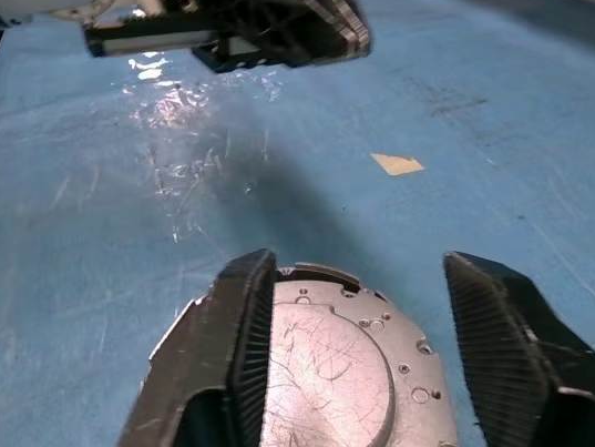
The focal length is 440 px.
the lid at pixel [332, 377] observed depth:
0.135m
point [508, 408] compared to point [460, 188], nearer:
Point [508, 408]
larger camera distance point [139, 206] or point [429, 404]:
Point [139, 206]
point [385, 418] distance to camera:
0.124m
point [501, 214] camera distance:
0.248m
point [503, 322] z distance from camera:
0.073m
